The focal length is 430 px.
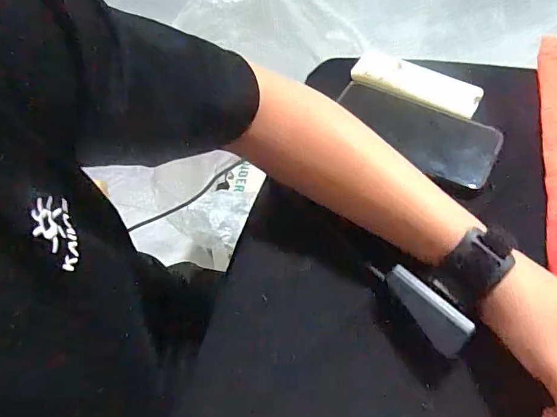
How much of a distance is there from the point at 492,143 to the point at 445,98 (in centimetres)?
6.6

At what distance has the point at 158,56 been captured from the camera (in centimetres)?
27.7

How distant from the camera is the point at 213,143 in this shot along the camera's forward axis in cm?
34.1

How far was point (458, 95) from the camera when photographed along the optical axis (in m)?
0.415

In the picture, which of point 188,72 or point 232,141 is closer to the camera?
point 188,72

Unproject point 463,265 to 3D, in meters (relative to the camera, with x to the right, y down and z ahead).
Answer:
(0.127, 0.039, 0.288)

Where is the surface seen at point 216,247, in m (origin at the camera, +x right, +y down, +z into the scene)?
(-0.090, 0.057, 0.670)

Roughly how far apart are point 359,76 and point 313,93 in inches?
4.99

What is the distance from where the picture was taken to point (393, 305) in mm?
343

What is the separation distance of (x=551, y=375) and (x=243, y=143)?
0.261m

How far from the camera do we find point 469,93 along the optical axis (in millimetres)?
413

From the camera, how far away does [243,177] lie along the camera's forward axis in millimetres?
935

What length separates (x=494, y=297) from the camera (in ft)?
0.906

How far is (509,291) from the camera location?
0.885 ft

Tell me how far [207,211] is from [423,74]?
376mm

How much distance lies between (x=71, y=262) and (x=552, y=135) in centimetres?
40.7

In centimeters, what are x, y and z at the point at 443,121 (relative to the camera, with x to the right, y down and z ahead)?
(16.8, -8.9, 41.8)

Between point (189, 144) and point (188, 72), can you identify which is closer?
point (188, 72)

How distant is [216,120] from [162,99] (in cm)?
4.2

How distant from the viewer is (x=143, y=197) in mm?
596
